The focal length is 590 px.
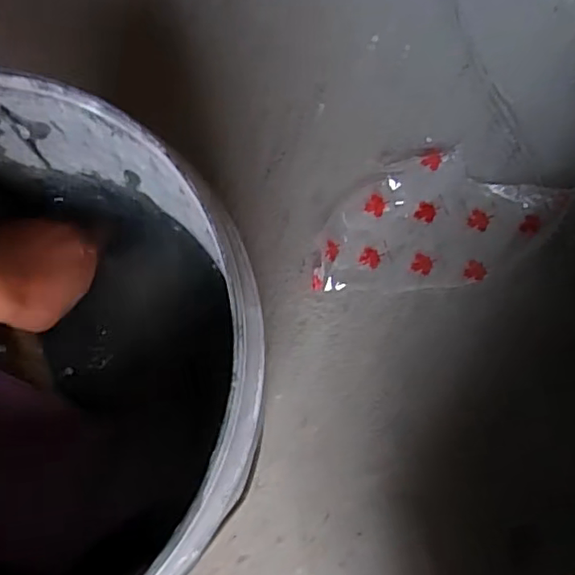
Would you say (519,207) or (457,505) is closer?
(457,505)

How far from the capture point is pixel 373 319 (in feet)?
2.132

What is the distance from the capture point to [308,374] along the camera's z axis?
639 mm

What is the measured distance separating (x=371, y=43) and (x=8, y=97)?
0.520 metres

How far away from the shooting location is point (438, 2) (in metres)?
0.739

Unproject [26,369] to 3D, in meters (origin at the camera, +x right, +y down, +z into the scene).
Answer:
(-0.184, 0.058, 0.421)

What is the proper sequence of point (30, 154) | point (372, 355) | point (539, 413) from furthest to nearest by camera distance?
point (372, 355) > point (539, 413) > point (30, 154)

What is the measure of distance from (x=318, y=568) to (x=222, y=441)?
1.309 ft

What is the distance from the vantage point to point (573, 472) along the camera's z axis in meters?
0.551

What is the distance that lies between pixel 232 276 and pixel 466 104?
52.5 cm

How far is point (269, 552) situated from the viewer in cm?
59.6

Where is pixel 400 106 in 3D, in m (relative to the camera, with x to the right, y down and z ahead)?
(0.136, -0.218, 0.716)

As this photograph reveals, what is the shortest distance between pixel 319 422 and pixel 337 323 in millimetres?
109

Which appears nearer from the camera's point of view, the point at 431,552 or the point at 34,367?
the point at 34,367

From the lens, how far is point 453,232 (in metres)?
0.666

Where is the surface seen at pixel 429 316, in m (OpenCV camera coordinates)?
(0.156, 0.032, 0.646)

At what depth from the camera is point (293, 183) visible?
69.3 centimetres

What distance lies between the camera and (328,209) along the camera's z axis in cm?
67.3

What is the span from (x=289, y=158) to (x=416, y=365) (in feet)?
0.923

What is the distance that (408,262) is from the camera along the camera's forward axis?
2.171 ft

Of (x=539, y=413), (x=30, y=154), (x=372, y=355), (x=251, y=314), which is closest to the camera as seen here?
(x=251, y=314)

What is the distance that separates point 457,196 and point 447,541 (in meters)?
0.371

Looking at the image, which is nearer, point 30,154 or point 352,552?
point 30,154
